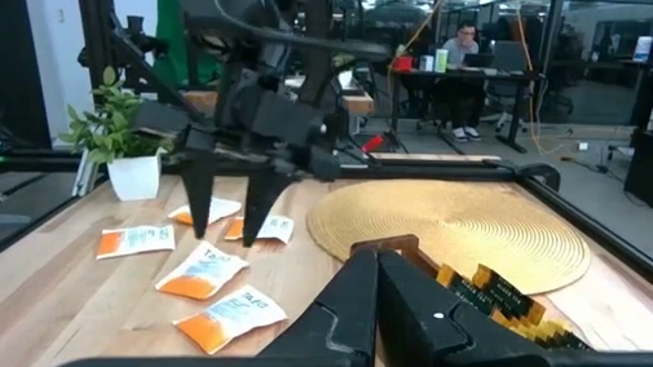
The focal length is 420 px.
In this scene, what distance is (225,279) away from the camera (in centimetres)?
41.7

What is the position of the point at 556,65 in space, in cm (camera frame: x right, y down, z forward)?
(230.3, -118.0, 412.3)

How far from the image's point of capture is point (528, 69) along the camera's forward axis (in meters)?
3.815

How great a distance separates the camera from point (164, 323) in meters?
0.351

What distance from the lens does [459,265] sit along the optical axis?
17.92 inches

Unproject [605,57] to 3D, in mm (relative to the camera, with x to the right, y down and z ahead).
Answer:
(2670, -1203, 3914)

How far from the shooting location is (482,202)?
25.05 inches

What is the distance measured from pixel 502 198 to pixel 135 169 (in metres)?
0.544

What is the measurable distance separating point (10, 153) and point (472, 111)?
3.810 metres

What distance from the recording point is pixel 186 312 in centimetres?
36.9

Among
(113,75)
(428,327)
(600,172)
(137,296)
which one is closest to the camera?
(428,327)

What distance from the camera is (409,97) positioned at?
13.032ft

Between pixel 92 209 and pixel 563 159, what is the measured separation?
13.755 ft

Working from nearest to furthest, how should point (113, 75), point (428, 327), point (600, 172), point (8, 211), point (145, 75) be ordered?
point (428, 327) < point (113, 75) < point (145, 75) < point (8, 211) < point (600, 172)

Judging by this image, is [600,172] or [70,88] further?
[600,172]

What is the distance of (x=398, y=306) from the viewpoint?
78 mm

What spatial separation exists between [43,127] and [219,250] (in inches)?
116.90

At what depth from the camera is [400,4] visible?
12.516 feet

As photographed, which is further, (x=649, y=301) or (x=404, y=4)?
(x=404, y=4)

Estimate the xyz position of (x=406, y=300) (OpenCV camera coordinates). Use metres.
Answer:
(0.015, 0.021, 0.075)

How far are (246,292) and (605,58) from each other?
464.8cm

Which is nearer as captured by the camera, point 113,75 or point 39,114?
point 113,75

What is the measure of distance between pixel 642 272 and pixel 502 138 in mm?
4028
